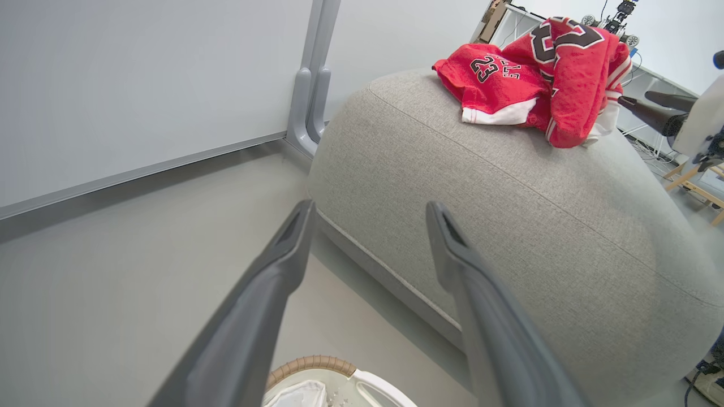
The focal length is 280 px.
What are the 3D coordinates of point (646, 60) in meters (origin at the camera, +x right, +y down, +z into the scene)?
(2.814, -1.317, 2.573)

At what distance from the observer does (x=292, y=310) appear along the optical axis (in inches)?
17.45

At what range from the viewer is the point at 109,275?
38.6 centimetres

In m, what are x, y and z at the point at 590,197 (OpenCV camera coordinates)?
(0.259, 0.005, 0.306)

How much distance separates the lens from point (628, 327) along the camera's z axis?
0.276m

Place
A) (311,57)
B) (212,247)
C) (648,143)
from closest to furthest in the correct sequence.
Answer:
(212,247) < (311,57) < (648,143)

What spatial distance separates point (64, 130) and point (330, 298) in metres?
0.449

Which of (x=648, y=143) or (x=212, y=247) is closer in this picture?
(x=212, y=247)

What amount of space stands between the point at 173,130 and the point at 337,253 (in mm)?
366

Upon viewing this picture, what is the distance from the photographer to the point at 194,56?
1.365 feet

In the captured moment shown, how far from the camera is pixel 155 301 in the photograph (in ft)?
1.260

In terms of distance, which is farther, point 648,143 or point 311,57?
point 648,143

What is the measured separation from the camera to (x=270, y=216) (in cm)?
56.9

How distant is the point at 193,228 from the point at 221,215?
0.183ft

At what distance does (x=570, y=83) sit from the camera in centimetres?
31.0

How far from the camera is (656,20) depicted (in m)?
2.426

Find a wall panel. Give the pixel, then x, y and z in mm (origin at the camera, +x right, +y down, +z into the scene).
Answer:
(142, 85), at (-315, -155, 382)

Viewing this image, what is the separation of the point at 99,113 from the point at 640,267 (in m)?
0.682
